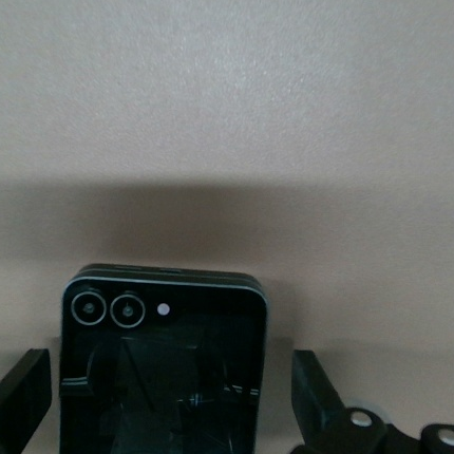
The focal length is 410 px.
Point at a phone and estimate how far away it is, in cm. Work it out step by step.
Pixel: (163, 343)
Edge pixels: (60, 358), (261, 366)
Span in the image = sqrt((261 - 60)^2 + (366 - 358)^2) = 201 px
Real span: about 6.6 cm
Distance from the camera = focal length * real span / span in the image = 410 * 6.6 / 201 = 13.5 cm
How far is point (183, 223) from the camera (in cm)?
14.7
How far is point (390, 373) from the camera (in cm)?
15.8
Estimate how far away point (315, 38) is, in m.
0.138
